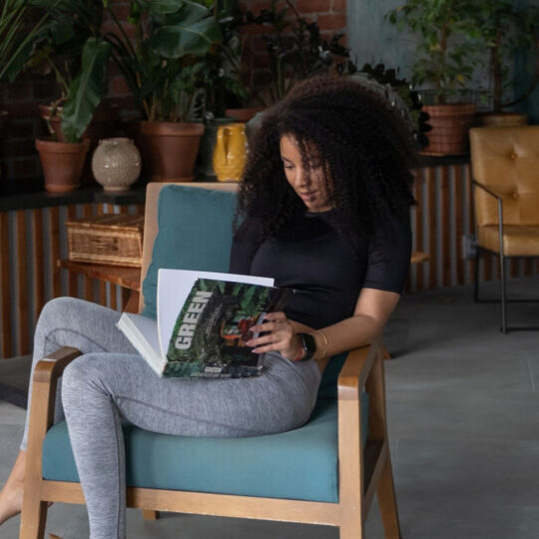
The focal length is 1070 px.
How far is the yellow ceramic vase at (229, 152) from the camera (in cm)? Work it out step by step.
Opposite edges: (229, 123), (229, 182)
Physical size ≈ 25.3 cm
Size in the image = 182 − 123 = 59 px
Distance from the camera = focal length × physical size / size in the image = 1070 × 25.3 / 59 = 458.8 cm
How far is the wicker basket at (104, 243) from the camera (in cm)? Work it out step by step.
Opposite edges: (67, 239), (142, 239)
Physical size ≈ 26.8 cm
Size in the image = 142 − 67 = 75 px
Distance from the camera = focal length × physical size / size in the image = 1070 × 26.8 / 75 = 382.3 cm
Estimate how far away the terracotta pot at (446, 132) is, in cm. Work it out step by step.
Opposite edges: (449, 103), (449, 155)
Physical size ≈ 26.3 cm
Size in the image = 155 − 103 = 52 px
Distance from the camera = focal length × physical size / size in the image = 1070 × 26.3 / 52 = 541.2 cm
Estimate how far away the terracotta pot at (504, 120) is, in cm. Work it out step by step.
Opposite edges: (475, 119), (527, 119)
Physical size ≈ 27.6 cm
Size in the image = 527 − 475 = 52 px
Distance from the camera = focal length × physical size / size in the image = 1070 × 27.6 / 52 = 567.9 cm
